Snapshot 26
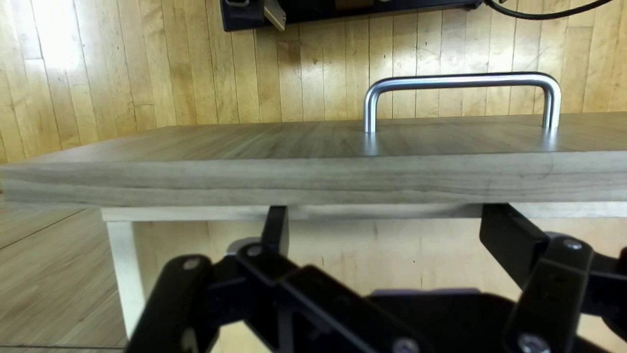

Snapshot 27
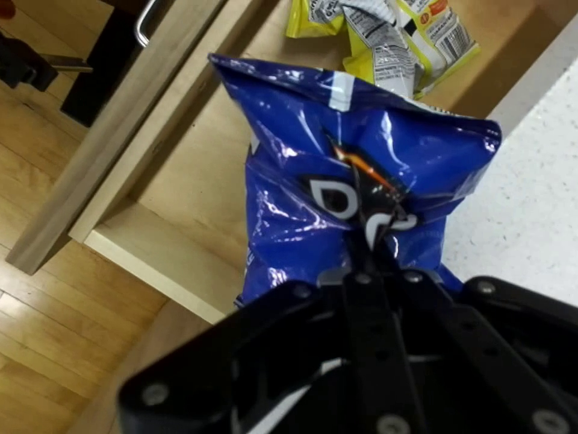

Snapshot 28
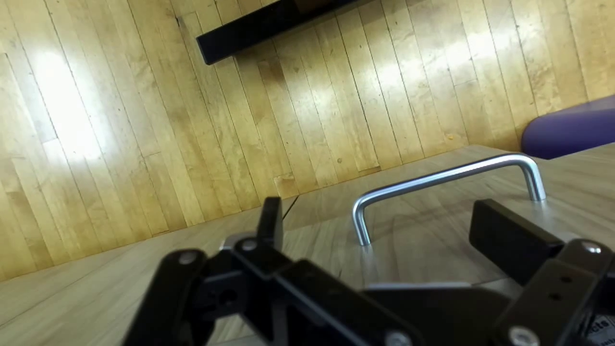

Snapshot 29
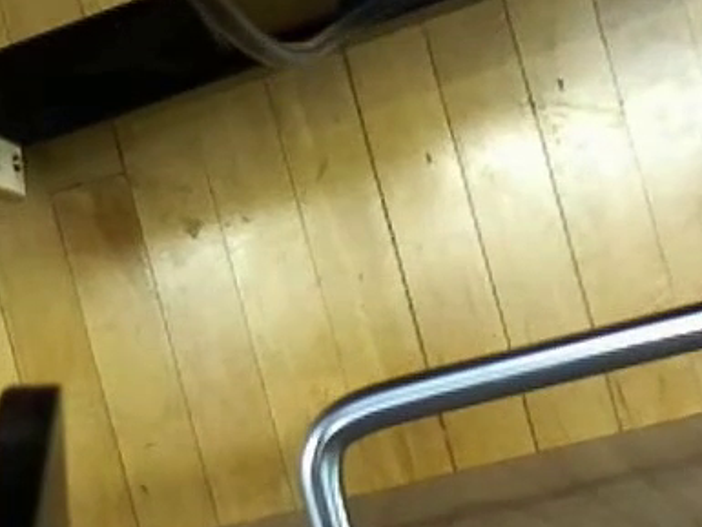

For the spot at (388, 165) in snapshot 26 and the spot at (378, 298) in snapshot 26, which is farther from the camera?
The spot at (388, 165) in snapshot 26.

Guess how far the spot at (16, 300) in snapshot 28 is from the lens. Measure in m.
0.73 metres.

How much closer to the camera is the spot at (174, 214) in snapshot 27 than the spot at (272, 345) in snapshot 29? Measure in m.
0.56 metres.

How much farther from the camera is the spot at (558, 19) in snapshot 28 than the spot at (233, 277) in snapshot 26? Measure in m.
0.72 metres.

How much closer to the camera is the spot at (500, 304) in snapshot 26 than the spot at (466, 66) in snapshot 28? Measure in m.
0.78 metres.

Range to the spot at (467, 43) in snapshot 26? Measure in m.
0.88 metres.

